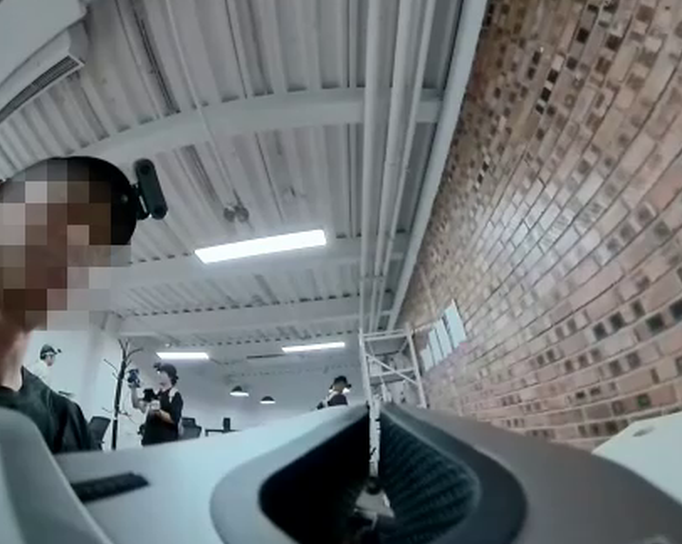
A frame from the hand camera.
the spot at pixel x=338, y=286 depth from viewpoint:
394.8 cm
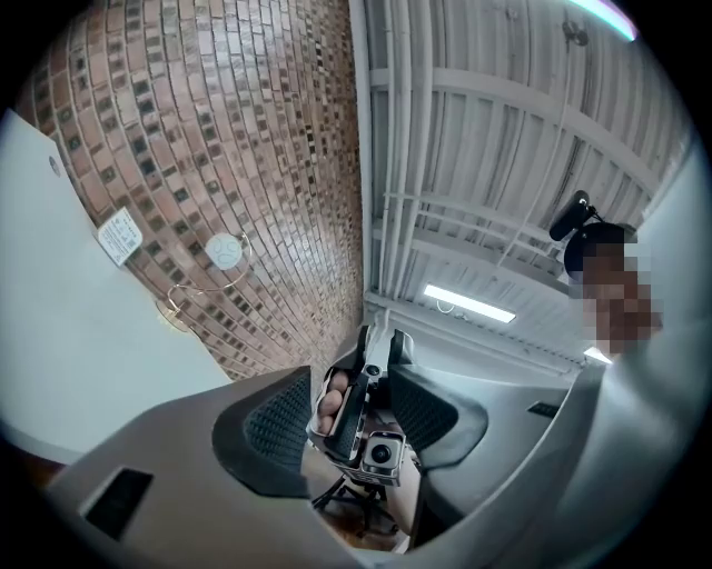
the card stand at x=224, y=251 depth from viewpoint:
47.9 cm
